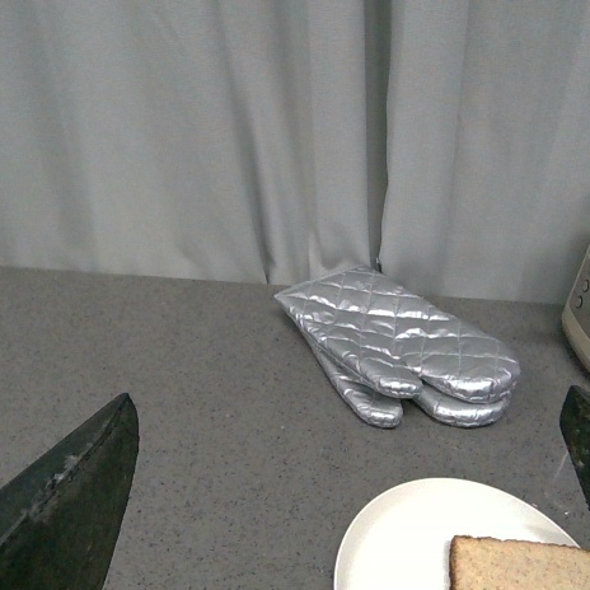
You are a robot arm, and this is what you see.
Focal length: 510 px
Find: distance between gripper tips and the plate at [411, 548]. (Unit: meters)
0.333 m.
To center the gripper's aim on the bread at [538, 576], which vertical direction in the camera picture?
Down.
Tell me the sideways distance I'd have to cover to line up with the bread at [538, 576]. (Unit: meters)
Right by 0.160 m.
From the camera, how far is the bread at [538, 576]? (Unit: meters)
0.352 m.
